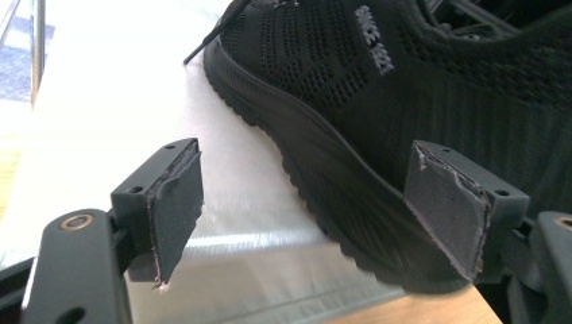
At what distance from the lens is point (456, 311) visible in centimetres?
45.3

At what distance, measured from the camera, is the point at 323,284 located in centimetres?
36.7

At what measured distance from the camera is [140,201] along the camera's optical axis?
0.234ft

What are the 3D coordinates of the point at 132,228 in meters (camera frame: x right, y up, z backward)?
(-0.039, -0.017, -0.074)

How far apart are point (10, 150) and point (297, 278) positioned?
0.34m

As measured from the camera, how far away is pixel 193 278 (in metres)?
0.30

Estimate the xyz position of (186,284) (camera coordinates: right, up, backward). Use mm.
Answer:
(-98, -121, -288)

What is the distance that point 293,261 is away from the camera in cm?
37.0

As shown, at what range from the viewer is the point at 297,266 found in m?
0.37

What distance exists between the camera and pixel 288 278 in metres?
0.35

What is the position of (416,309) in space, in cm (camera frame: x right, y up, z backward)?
(18.5, -21.0, -41.4)

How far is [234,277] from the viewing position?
1.041 feet

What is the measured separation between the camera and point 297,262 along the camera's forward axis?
37.1 cm
